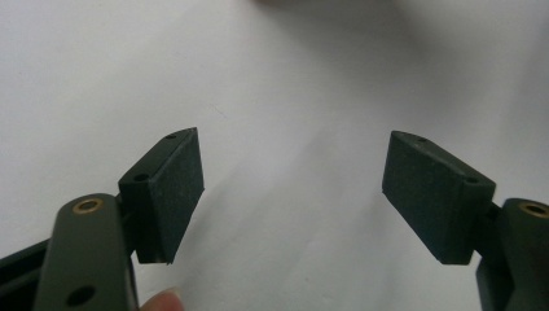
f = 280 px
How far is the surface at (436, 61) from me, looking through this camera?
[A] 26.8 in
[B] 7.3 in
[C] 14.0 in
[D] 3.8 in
B

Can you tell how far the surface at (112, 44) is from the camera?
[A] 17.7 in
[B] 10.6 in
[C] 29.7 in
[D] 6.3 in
D

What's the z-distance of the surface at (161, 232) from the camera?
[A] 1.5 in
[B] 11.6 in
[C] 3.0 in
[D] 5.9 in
C

